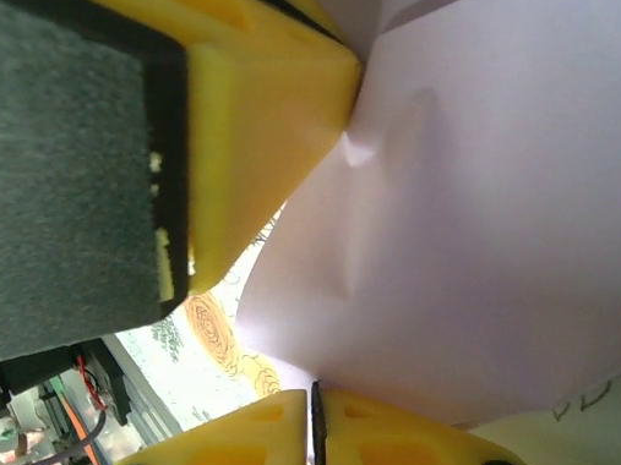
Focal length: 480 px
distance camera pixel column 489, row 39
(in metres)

Around 0.060 m

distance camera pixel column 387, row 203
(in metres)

Around 0.080 m

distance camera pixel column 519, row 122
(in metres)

Around 0.061 m

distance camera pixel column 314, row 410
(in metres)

Around 0.085 m

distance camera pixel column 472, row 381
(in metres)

Around 0.080 m

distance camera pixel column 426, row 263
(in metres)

Around 0.078 m

